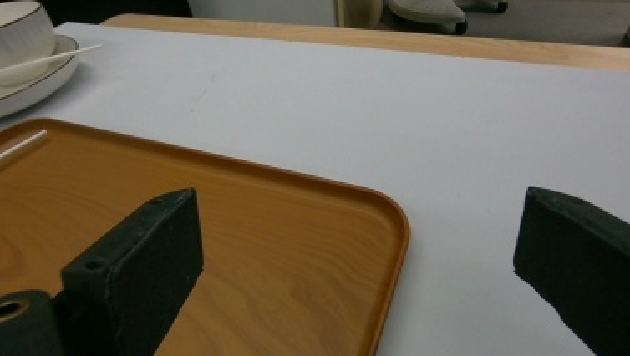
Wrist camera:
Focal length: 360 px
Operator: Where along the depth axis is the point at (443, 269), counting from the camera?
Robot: The depth of the point at (443, 269) is 20.0 centimetres.
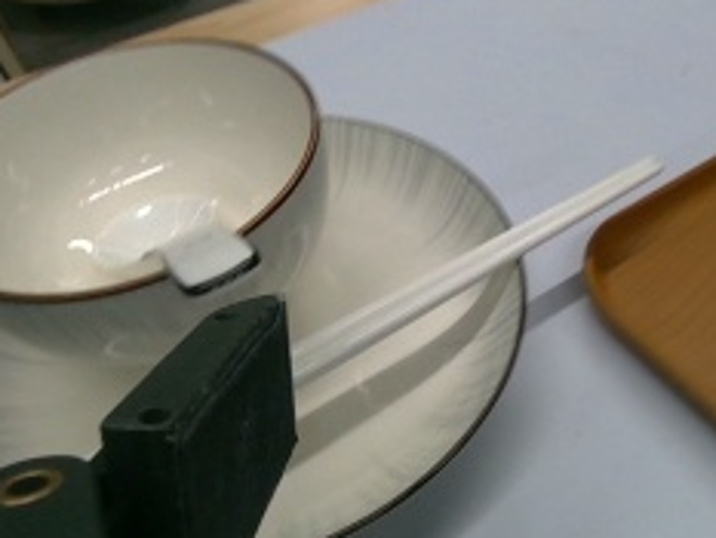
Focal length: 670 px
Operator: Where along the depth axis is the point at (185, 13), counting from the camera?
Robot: The depth of the point at (185, 13) is 160.2 centimetres.
